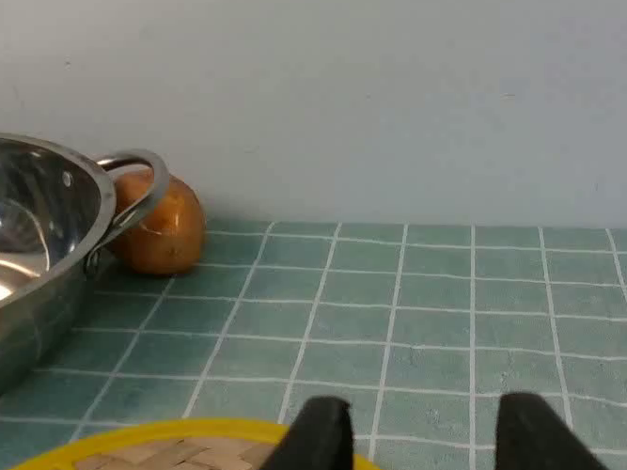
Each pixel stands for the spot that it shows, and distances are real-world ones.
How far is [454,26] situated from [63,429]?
1.089 feet

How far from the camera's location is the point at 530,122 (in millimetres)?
566

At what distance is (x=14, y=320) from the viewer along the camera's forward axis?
41.6cm

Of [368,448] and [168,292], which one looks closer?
[368,448]

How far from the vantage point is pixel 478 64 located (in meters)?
0.55

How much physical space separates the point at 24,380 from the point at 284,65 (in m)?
0.26

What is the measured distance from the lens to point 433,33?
0.55m

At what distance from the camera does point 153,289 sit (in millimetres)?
547

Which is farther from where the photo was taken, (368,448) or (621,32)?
(621,32)

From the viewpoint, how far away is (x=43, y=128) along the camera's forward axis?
0.62 metres

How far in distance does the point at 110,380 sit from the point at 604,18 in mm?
366

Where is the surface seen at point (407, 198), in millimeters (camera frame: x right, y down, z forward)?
(67, -26, 606)

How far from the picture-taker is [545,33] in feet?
1.76

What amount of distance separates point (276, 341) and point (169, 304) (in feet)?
0.27

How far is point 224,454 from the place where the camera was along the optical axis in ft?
1.23

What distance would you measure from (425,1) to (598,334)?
0.23 m

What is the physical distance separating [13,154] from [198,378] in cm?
21.1

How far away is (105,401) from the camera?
0.45 meters

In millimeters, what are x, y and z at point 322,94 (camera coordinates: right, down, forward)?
(7, -95, 580)

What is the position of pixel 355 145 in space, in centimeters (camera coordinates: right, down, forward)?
(2.9, -6.3, 59.4)
